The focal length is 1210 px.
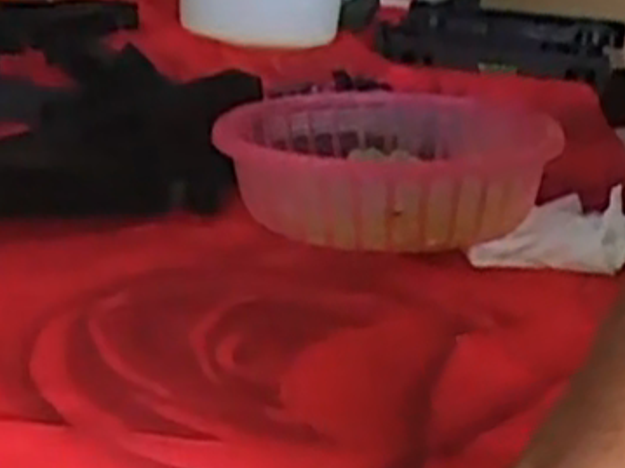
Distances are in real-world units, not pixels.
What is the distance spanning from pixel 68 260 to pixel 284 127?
18.3 cm

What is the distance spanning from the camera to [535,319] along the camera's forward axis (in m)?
0.49

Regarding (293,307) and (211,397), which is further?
(293,307)

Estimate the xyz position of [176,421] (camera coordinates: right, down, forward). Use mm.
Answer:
(-44, 61, 392)

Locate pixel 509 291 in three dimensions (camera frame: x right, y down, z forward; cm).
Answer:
(8.8, 2.5, 53.5)

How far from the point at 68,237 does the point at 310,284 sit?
112 millimetres

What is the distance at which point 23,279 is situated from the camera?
495mm

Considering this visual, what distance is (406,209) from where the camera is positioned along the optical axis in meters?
0.54

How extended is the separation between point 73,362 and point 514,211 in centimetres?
25.0

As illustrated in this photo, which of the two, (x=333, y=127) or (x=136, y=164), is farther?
(x=333, y=127)

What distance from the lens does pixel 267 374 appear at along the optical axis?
0.44m

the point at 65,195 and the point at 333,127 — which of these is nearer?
the point at 65,195

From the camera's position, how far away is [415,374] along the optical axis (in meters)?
0.44

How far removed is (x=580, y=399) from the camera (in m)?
0.21

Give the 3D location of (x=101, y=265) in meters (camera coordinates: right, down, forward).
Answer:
(-0.089, 0.014, 0.523)

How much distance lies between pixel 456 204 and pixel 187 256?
0.12m

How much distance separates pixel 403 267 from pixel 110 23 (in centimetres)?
56.7

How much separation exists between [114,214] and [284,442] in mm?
227

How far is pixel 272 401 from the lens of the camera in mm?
420

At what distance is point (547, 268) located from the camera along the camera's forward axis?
562 millimetres

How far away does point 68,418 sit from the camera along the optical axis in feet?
1.28

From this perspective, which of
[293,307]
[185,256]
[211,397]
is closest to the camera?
[211,397]

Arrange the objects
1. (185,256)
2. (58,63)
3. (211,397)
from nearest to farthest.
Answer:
1. (211,397)
2. (185,256)
3. (58,63)
